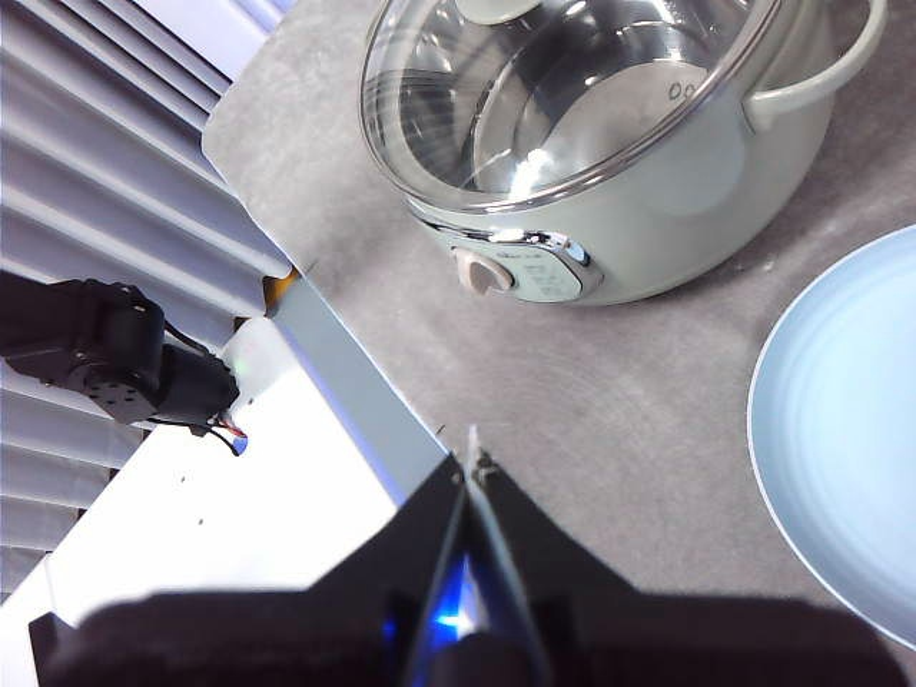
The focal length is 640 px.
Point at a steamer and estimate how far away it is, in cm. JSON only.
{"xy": [630, 159], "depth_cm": 27.8}
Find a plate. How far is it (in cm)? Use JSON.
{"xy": [845, 431], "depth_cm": 31.2}
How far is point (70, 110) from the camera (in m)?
1.19
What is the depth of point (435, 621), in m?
0.09
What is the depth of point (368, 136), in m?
0.38
